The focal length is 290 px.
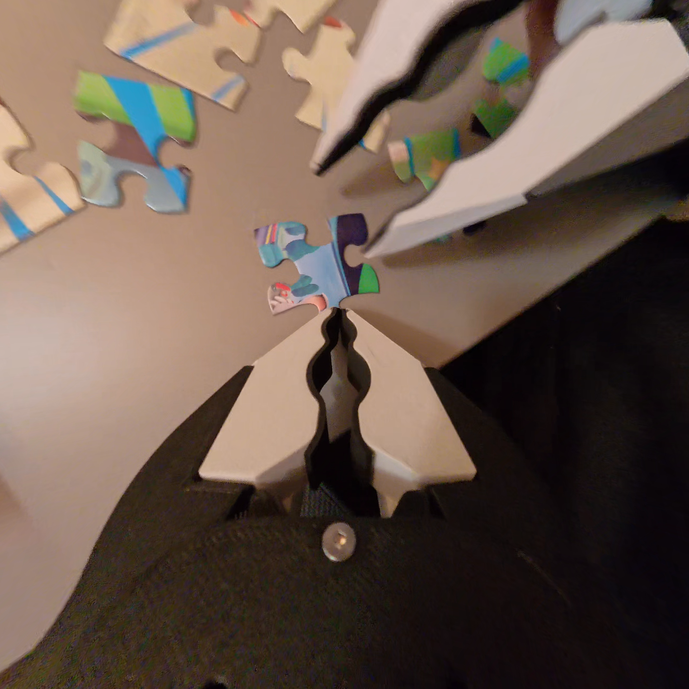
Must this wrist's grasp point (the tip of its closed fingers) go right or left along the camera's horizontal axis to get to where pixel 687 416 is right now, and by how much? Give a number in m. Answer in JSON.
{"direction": "right", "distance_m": 0.159}

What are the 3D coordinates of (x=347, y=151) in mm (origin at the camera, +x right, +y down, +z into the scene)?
(1, -82, 124)

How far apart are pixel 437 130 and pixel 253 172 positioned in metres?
0.106

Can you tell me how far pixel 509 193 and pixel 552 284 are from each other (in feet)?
0.368

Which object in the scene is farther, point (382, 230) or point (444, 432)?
point (382, 230)

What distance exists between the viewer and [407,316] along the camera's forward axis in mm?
162

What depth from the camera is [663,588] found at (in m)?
0.117

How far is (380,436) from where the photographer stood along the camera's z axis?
7.3 cm

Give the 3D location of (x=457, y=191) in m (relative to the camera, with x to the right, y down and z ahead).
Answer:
(0.039, -0.053, 0.100)

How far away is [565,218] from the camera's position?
17.9cm

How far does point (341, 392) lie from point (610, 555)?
14.2 cm

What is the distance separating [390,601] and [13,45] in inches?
9.64

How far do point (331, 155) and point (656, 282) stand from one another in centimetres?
20.1

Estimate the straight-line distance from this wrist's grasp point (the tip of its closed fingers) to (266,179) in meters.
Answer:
0.081

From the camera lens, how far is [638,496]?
0.133 meters

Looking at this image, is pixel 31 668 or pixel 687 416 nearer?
pixel 31 668

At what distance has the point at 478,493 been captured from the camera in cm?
6.2

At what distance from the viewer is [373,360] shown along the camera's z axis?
0.331ft

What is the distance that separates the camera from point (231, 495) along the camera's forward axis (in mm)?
61

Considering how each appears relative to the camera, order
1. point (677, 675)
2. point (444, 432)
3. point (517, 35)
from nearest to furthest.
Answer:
point (444, 432) < point (677, 675) < point (517, 35)

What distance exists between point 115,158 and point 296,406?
150 mm

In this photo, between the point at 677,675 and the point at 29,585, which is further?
the point at 29,585

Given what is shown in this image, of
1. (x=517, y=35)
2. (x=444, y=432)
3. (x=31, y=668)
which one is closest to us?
(x=31, y=668)

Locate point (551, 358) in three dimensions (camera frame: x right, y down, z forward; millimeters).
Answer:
(124, 9, 174)

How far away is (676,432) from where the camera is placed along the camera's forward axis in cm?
13.4

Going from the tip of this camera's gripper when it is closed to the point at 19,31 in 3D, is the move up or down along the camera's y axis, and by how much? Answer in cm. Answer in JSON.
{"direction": "up", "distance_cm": 12.4}

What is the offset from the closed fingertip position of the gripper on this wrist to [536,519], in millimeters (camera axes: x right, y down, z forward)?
(38, 49, -95)
